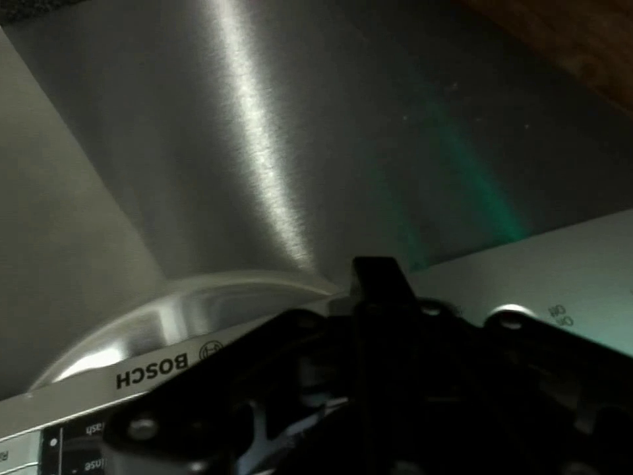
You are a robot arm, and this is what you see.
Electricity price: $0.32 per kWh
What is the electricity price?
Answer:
The electricity price is $0.32 per kWh.
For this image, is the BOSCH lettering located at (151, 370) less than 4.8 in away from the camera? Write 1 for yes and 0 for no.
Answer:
0
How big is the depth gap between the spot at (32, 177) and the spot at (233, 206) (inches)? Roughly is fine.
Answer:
3 in
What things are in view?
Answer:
A brushed metal Bosch appliance with a control strip, a round button, a black gripper and a bit of brown wood-like surface are in view.
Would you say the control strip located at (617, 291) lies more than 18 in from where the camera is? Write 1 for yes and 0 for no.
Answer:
0
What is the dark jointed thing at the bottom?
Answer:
It is the black gripper of the robot or hand-held device.
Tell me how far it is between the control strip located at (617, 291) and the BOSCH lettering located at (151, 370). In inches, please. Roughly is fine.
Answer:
8 in
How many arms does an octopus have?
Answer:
Eight arms
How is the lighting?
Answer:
It is dim, with a bright streak of light reflecting off the metal.
